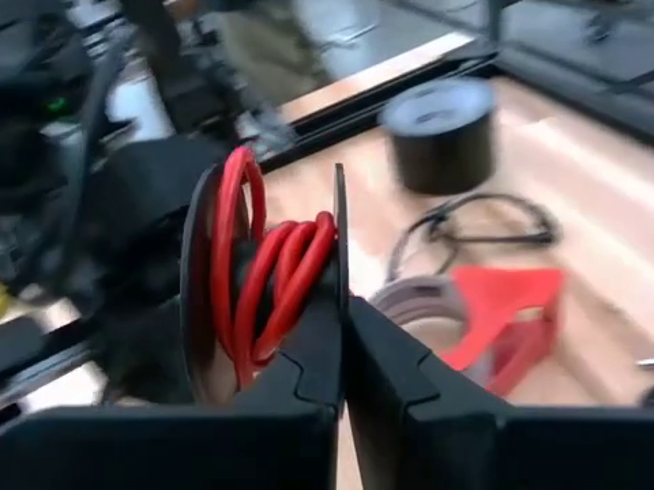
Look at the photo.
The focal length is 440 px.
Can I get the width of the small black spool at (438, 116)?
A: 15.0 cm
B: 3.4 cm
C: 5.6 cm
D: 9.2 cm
D: 9.2 cm
